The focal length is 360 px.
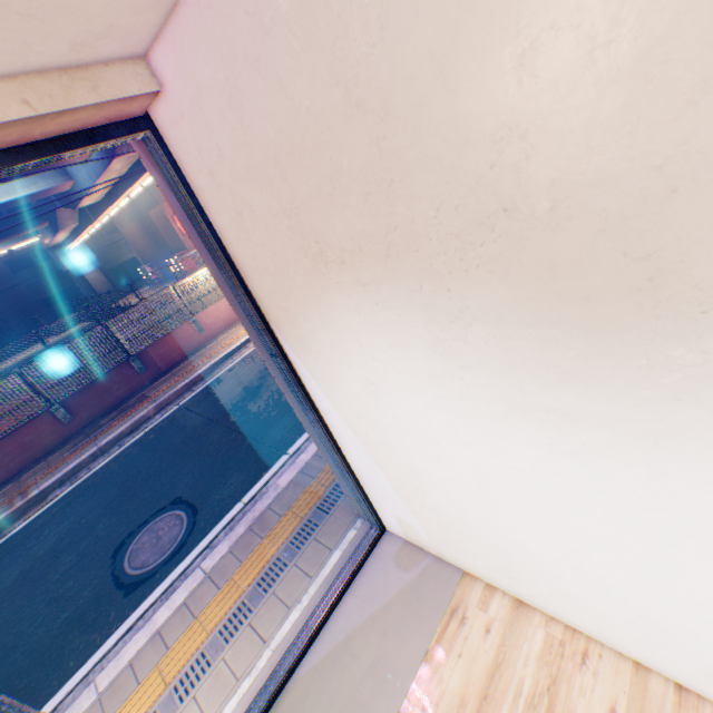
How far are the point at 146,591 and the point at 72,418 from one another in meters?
7.52

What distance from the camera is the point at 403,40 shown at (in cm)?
112

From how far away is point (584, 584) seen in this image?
2318 millimetres

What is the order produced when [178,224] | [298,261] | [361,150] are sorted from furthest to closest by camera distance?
1. [178,224]
2. [298,261]
3. [361,150]

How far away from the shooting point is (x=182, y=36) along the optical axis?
1636mm

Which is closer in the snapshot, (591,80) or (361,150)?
(591,80)

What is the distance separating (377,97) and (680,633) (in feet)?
10.3

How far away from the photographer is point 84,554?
241 inches

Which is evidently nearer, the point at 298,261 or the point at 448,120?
the point at 448,120

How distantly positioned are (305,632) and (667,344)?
3.79 m

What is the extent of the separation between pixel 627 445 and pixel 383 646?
113 inches

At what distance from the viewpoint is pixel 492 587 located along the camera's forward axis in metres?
3.20

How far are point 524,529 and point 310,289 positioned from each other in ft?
6.90

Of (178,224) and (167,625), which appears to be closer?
(167,625)

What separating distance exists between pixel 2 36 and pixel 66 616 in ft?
22.4

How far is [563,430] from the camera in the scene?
1663 mm

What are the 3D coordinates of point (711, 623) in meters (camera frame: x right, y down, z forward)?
(1.82, 1.37, 1.83)

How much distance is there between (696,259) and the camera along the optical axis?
1004mm

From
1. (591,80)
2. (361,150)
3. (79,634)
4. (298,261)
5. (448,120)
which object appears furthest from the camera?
(79,634)

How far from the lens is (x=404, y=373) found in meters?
2.14

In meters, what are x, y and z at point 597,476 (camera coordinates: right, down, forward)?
(1.15, 0.57, 1.70)

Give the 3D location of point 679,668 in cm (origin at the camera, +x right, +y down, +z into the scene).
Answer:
(203, 197, 224)

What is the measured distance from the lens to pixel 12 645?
5.04m
